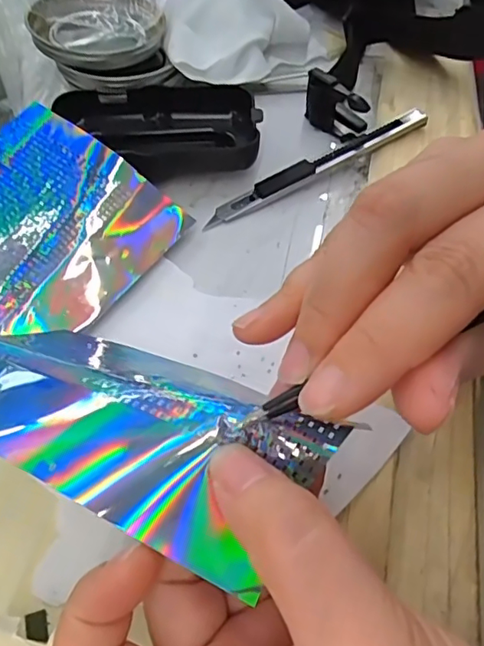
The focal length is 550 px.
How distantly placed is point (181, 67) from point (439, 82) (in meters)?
0.16

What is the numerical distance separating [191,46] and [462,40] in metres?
0.15

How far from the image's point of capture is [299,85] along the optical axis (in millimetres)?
337

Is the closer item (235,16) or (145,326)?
(145,326)

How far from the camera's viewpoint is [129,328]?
243 millimetres

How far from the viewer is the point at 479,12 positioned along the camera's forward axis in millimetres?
305

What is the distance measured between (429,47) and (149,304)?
0.752 feet

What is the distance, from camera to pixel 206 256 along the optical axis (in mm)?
269

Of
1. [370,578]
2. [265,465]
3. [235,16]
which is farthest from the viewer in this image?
[235,16]

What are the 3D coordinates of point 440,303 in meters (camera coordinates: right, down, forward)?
(0.043, -0.004, 0.119)

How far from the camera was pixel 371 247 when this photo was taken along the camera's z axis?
0.13 metres

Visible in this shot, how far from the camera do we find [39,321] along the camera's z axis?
23.8 centimetres

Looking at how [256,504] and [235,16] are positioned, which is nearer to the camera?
[256,504]

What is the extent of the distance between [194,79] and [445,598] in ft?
0.94

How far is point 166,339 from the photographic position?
9.54 inches

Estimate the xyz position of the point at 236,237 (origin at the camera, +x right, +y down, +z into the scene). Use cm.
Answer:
(-0.3, -4.3, 27.5)

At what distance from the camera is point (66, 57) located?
0.31 metres

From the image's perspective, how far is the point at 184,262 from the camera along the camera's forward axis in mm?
265

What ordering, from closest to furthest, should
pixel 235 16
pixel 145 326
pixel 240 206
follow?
pixel 145 326, pixel 240 206, pixel 235 16

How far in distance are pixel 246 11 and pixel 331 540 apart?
0.32 metres

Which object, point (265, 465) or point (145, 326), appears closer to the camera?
point (265, 465)

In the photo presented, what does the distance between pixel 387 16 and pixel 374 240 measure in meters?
0.27

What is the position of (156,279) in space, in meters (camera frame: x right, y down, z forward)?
(-0.040, -0.020, 0.257)
